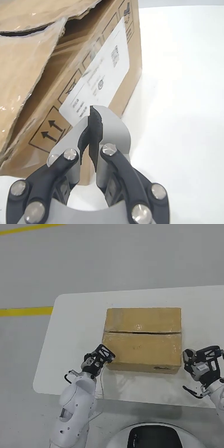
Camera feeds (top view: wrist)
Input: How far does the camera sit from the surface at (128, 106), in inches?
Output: Around 10.4 inches.
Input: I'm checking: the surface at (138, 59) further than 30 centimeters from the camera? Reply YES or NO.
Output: NO
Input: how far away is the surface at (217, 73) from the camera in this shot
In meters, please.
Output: The camera is 0.254 meters from the surface at (217, 73).
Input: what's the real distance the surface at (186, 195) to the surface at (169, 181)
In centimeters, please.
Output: My estimate is 2.5 centimeters.
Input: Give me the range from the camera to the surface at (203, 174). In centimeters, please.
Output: About 18.8 centimeters.
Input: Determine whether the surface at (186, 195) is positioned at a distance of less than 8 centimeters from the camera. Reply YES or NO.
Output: NO
